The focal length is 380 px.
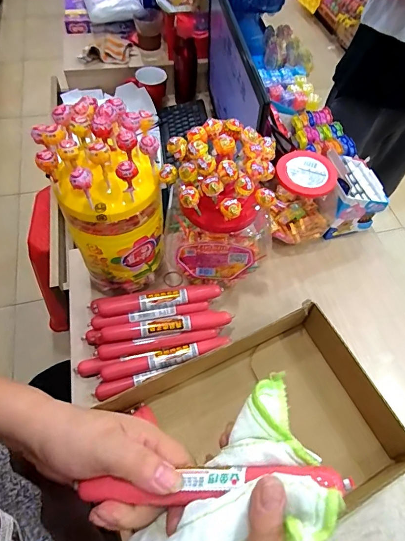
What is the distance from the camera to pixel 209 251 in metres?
0.58

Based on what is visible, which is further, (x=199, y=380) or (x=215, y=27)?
(x=215, y=27)

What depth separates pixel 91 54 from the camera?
1.05 meters

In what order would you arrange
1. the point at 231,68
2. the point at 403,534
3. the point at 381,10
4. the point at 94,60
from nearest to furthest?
the point at 403,534
the point at 231,68
the point at 381,10
the point at 94,60

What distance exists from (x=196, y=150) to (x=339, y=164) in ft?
1.08

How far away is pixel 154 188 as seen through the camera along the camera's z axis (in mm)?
499

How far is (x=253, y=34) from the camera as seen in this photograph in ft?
3.71

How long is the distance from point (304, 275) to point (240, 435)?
46.8 centimetres

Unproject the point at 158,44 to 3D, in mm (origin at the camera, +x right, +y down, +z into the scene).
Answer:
(-132, -681, 1091)

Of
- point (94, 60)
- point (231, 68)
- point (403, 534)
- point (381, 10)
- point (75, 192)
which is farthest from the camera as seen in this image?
point (94, 60)

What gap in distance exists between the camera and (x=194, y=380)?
1.956ft

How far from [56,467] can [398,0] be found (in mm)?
1164

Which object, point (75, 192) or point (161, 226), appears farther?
point (161, 226)

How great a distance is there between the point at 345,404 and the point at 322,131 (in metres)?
0.54

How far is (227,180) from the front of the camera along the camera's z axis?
0.46 meters

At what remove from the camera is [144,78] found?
3.394 feet

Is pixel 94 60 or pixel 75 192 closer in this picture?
pixel 75 192

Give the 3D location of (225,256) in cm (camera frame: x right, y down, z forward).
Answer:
(3.6, -2.4, 59.6)

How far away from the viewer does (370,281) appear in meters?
0.71

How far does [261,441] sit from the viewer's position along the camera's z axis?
0.929 ft

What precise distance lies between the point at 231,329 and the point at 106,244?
25.4cm

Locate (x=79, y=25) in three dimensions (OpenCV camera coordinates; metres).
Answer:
(-0.382, -0.760, 1.130)

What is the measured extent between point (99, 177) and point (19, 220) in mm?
1498
